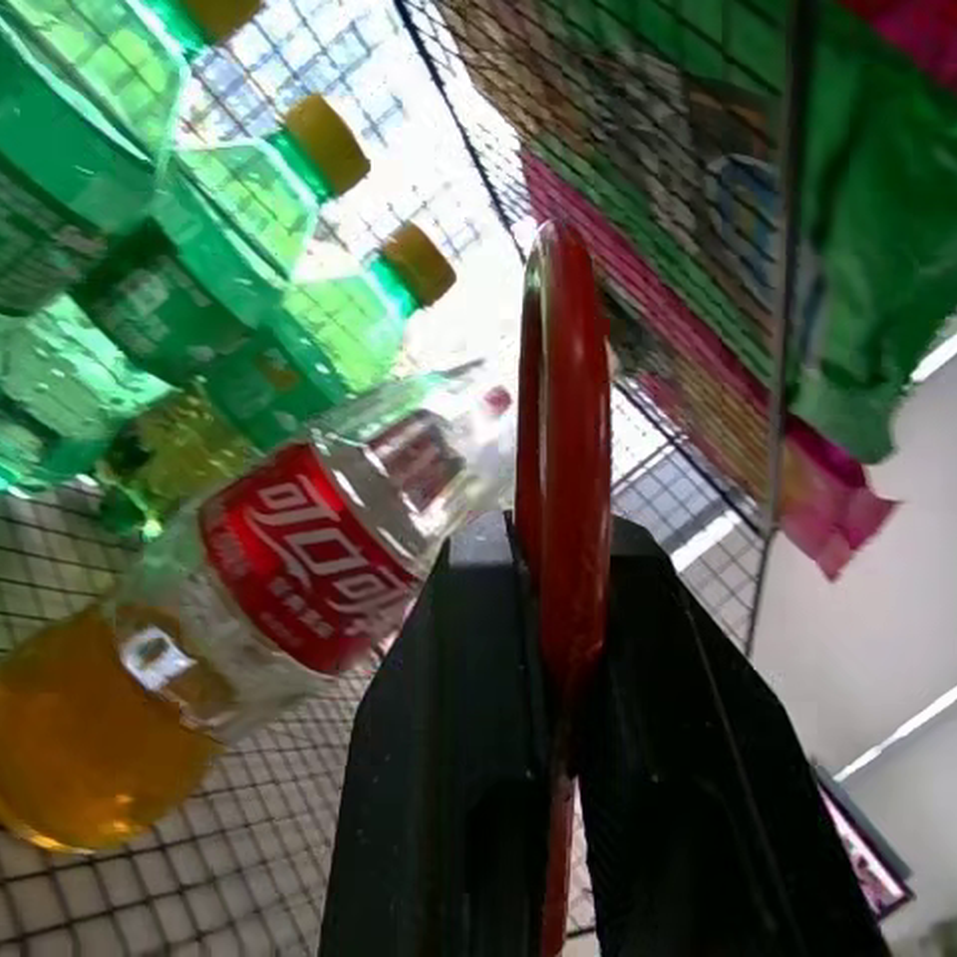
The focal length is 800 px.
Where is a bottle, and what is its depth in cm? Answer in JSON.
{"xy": [274, 583], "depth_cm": 17.3}
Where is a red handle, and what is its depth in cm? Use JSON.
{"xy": [557, 563], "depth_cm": 6.7}
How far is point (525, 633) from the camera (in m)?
0.07
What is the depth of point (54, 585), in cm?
24.1
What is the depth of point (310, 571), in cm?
17.2
